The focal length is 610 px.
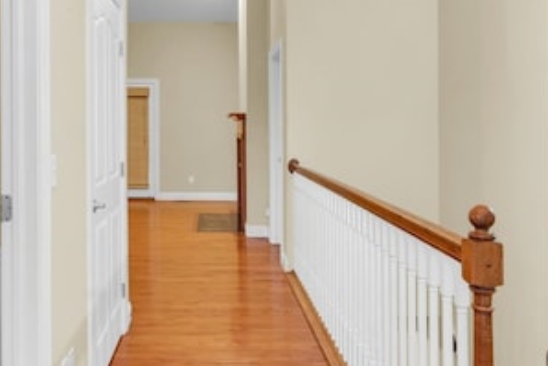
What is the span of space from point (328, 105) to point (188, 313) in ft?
6.47

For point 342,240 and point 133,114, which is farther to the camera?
point 133,114

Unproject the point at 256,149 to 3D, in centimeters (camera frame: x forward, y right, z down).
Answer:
(672, -21, -38)

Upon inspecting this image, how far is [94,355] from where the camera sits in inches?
110

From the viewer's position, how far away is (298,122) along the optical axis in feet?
16.0

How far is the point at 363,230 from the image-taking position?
269 cm

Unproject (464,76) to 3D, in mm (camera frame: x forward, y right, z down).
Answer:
(4702, 1409, -814)

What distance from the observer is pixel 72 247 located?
2.35 meters

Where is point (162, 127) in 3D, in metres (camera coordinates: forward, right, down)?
(10.17, -1.91, -0.95)

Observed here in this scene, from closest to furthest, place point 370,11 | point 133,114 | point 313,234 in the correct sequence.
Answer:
point 313,234, point 370,11, point 133,114

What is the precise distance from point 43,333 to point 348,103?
11.5 ft

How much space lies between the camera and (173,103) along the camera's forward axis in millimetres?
10169

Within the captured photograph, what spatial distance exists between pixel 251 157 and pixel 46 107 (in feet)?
16.0

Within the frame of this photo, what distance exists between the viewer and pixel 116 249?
3.42 m

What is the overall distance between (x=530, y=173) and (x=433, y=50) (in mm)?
1335

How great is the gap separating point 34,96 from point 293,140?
325 cm

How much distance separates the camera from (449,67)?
4.85 metres

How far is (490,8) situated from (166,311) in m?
3.07

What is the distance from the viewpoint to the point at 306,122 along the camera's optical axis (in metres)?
4.89

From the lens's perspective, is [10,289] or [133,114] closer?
[10,289]

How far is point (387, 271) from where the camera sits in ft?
7.72

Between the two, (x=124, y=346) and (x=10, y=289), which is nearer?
(x=10, y=289)

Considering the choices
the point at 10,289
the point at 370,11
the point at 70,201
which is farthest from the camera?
the point at 370,11
